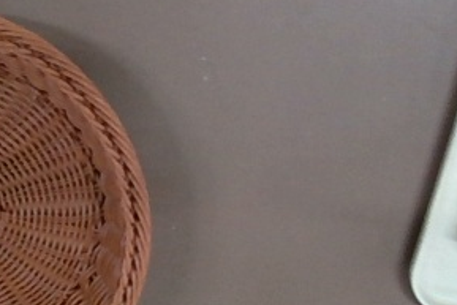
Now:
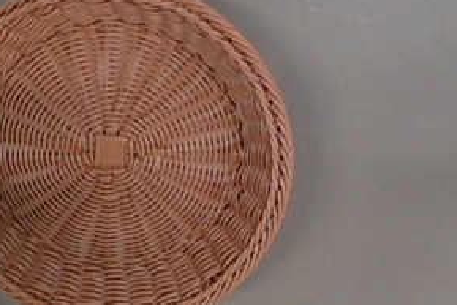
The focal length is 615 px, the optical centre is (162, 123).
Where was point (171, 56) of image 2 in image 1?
[31, 108]
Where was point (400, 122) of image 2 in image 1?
[288, 220]
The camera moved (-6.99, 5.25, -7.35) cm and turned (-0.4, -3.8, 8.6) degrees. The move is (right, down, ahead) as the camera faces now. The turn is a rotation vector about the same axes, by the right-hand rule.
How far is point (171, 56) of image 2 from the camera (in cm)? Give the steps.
Match in image 1: (31, 108)
Lens distortion: small
Without the rotation = (31, 108) rotated by (0.4, 3.8, -8.6) degrees = (72, 120)
Parallax in x = 72 - 171 = -99 px
Pixels from centre = 72 - 162 = -90 px
Depth = (focal length · move right - pixels from centre · move ahead) / parallax = (615 · (-6.99) - (-90) · (-7.35)) / (-99) = (-4298.85 - 661.5) / (-99) = -4960.35 / (-99) = 50.1 cm
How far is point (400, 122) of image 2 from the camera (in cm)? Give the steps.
Match in image 1: (288, 220)
Lens distortion: small
Without the rotation = (288, 220) rotated by (0.4, 3.8, -8.6) degrees = (344, 194)
Parallax in y = 194 - 122 = 72 px
Pixels from centre = 194 - 123 = 71 px
Depth = (focal length · move down - pixels from centre · move ahead) / parallax = (615 · 5.25 - 71 · (-7.35)) / 72 = (3228.75 - (-521.85)) / 72 = 3750.6 / 72 = 52.1 cm
